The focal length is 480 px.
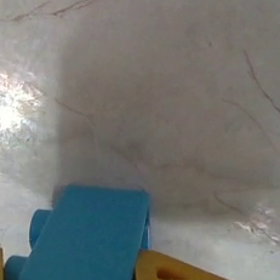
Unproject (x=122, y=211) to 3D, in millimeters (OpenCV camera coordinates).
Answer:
(-4, 14, 100)

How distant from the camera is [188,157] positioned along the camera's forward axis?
0.333 feet

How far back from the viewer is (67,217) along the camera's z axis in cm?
9.7

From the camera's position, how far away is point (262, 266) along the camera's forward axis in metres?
0.111

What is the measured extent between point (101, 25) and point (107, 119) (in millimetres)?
20

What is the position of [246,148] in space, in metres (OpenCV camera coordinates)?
(0.021, 0.001, 0.099)

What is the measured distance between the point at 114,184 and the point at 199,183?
0.059ft

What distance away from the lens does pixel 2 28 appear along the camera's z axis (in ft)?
0.304

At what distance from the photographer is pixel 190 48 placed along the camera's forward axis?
0.091 meters

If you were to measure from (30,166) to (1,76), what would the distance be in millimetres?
22

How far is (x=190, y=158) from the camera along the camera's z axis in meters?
0.102

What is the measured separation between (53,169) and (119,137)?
0.057ft

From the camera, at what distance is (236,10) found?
8.7cm

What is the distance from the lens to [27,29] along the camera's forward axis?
9.2cm

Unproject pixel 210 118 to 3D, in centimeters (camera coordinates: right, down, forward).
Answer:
(1.3, -0.4, 9.7)

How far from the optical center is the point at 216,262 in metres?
0.113
